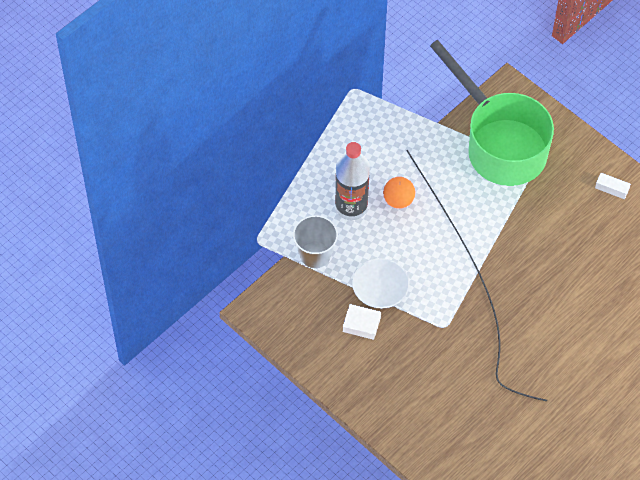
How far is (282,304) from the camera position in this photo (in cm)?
367.8

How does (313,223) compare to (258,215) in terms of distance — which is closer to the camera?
(313,223)

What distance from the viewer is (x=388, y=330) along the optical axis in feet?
11.974

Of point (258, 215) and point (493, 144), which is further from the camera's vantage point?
point (258, 215)

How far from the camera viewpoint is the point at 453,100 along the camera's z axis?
481.1 cm

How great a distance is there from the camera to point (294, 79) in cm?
411.6

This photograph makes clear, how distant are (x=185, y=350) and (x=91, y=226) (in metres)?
0.425

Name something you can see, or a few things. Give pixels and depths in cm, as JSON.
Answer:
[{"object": "block", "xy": [612, 186], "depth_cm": 379.8}]

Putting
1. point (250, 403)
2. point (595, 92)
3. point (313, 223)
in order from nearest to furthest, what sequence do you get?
point (313, 223)
point (250, 403)
point (595, 92)

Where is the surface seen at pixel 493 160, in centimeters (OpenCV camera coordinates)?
(35.2, -16.1, 375.4)

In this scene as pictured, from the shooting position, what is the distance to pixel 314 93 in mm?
4241

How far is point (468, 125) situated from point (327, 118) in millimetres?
569

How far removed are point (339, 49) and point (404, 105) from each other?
0.640m

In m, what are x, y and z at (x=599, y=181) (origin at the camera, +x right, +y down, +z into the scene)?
(0.574, -0.120, 3.804)

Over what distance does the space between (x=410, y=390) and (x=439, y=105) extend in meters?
1.384

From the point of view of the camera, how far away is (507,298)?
3.688 meters

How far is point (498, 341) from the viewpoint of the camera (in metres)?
3.633

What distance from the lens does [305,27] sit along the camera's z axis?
399.3 cm
